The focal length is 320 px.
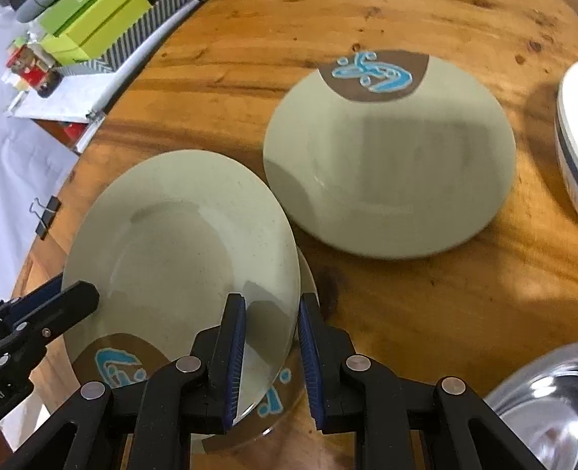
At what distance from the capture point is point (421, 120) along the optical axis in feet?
0.564

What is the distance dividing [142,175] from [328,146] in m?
0.112

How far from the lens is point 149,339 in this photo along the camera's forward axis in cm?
14.4

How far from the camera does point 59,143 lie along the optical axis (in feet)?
2.847

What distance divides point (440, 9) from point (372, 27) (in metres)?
0.078

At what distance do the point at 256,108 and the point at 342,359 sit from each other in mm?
206

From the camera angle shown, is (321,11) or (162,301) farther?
(321,11)

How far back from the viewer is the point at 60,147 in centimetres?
87.5

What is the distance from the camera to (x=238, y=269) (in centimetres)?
13.9

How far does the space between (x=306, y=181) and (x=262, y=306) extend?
80 mm

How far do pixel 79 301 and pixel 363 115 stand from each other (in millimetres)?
201

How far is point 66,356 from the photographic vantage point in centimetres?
20.6

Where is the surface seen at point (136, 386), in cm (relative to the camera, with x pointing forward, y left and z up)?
(7.0, 4.0, -4.1)

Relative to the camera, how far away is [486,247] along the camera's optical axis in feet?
0.470

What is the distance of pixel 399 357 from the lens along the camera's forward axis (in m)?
0.139

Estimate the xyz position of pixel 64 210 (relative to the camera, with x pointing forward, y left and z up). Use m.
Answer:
(0.279, 0.245, 0.024)

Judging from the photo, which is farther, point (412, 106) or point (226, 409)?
point (412, 106)

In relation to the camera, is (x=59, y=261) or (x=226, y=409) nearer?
(x=226, y=409)

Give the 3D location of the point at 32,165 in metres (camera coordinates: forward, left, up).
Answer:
(0.804, 0.890, 0.235)

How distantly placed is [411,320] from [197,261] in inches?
4.34

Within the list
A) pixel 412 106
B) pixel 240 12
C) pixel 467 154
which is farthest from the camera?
pixel 240 12

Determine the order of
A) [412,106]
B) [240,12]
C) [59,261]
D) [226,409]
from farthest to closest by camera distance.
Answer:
[240,12], [59,261], [412,106], [226,409]

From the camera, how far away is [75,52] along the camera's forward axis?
0.365m
